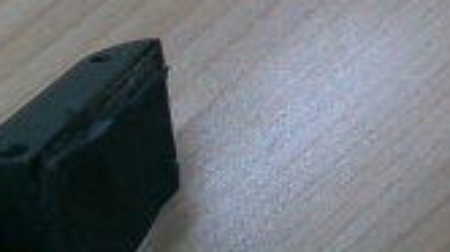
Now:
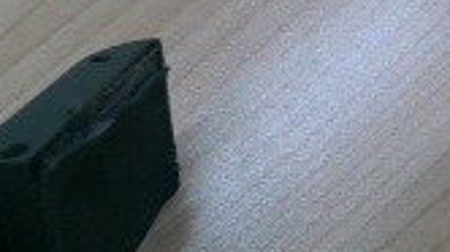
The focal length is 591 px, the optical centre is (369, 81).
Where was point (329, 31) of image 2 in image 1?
[355, 18]
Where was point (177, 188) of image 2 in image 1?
on the gripper
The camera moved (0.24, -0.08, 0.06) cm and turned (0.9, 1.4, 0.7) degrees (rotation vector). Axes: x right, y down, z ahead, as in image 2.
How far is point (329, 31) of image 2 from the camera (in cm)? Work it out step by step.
Match in image 1: (355, 18)
Lens distortion: small
Corrected for the turn = (355, 18) rotated by (-0.9, -1.4, -0.7) degrees = (340, 28)
Parallax in x = 340 - 329 = 11 px
Pixels from centre = 340 - 369 = -29 px
Depth = (focal length × move right - pixels from centre × move ahead) / parallax = (591 × 0.24 - (-29) × 0.06) / 11 = (141.84 - (-1.74)) / 11 = 143.58 / 11 = 13.1 cm
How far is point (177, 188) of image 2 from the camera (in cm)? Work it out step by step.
Match in image 1: it moves with the camera, so can't triangulate
Depth ≈ 10.7 cm
